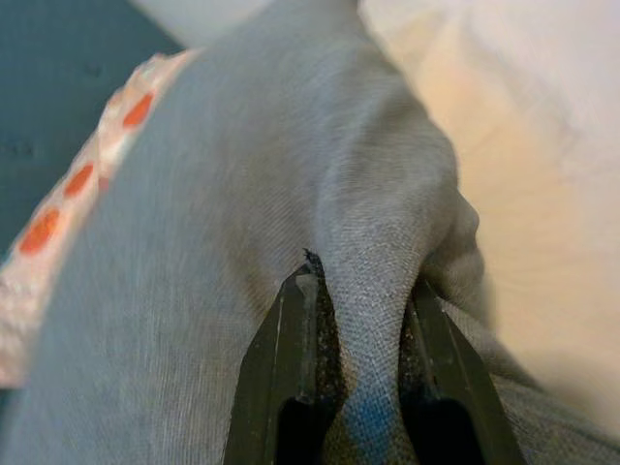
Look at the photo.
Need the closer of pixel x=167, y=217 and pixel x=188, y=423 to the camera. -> Pixel x=188, y=423.
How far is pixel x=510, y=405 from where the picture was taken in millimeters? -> 76 mm.
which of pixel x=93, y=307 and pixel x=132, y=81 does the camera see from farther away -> Pixel x=132, y=81.
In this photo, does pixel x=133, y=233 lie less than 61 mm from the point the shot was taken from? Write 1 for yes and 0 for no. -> 0
